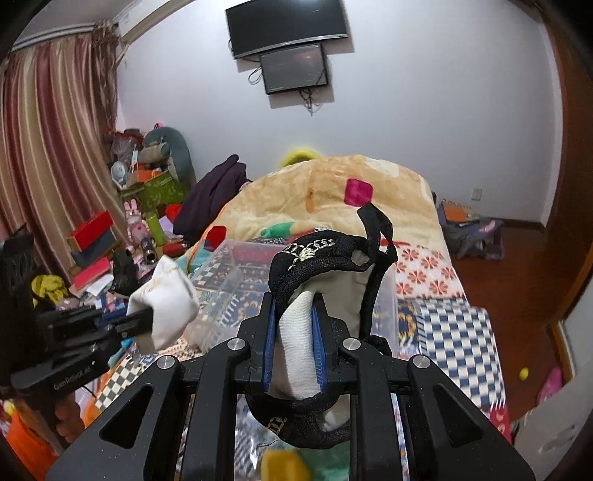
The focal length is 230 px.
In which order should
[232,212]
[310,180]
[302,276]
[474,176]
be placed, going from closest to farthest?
1. [302,276]
2. [310,180]
3. [232,212]
4. [474,176]

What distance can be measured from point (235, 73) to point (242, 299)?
151.6cm

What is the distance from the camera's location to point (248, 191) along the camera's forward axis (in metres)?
0.822

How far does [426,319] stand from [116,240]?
1.381 m

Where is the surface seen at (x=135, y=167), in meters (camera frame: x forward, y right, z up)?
(1.402, -1.189, 0.602)

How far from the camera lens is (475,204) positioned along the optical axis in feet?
4.132

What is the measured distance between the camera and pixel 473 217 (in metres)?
1.015

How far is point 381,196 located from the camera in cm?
64.3

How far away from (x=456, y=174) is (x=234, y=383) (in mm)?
1700

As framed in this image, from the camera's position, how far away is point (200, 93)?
1.305 m

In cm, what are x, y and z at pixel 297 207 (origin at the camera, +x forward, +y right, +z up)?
(69.4, 2.3, 11.7)

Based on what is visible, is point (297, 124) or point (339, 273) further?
point (297, 124)

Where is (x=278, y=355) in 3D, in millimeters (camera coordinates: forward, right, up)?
(97, -5, -51)

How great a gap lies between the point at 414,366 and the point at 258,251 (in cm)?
30.4

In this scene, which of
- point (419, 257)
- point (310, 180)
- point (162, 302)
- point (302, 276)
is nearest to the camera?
point (302, 276)

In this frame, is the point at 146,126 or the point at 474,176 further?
the point at 146,126

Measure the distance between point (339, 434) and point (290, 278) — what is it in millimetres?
82

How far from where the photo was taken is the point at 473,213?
1.045m

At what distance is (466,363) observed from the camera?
0.652 feet

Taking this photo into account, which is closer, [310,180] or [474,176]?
[310,180]

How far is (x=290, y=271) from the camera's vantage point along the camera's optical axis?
112mm

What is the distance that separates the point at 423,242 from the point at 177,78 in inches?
74.35

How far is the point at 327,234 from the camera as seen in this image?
126mm
